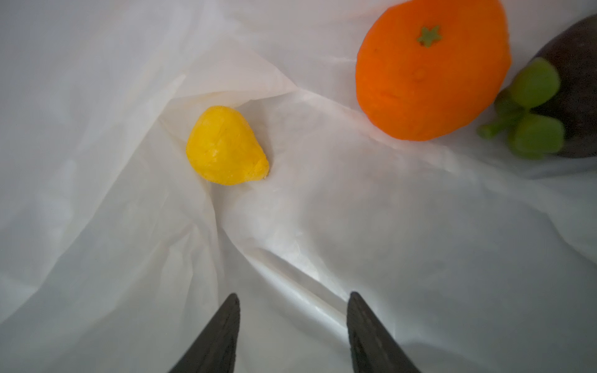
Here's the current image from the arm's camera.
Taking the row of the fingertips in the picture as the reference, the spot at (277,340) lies below it.
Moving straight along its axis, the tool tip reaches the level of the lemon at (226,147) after 7 centimetres.
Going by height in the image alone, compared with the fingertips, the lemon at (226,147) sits higher.
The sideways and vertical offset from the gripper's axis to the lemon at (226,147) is 4 centimetres left and 5 centimetres up.
